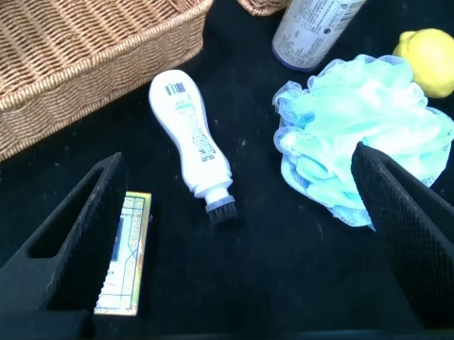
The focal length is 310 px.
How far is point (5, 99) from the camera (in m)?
0.219
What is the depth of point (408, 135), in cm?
22.3
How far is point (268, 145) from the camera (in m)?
0.318
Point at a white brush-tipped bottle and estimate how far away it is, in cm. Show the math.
Location: (175, 95)
Edges: (164, 72), (224, 219)
Size in the image = sqrt((224 - 164)^2 + (219 - 72)^2) = 159 px
Actual size ≈ 14.7 cm
Depth = focal length * actual size / size in the image = 310 * 14.7 / 159 = 28.7 cm
